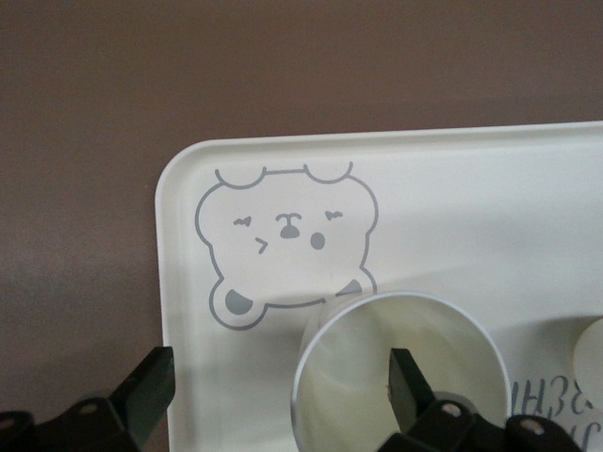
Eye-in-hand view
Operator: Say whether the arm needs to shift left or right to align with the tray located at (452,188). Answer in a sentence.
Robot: The tray located at (452,188) lies to the gripper's right.
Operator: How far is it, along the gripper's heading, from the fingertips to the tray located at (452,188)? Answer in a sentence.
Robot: Looking down the gripper's axis, the fingertips are behind the tray located at (452,188) by 60 mm.
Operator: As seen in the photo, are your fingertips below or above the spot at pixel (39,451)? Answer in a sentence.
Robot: In the photo, the fingertips are above the spot at pixel (39,451).
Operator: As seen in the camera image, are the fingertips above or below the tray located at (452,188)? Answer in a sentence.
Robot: The fingertips appear below the tray located at (452,188) in the camera image.
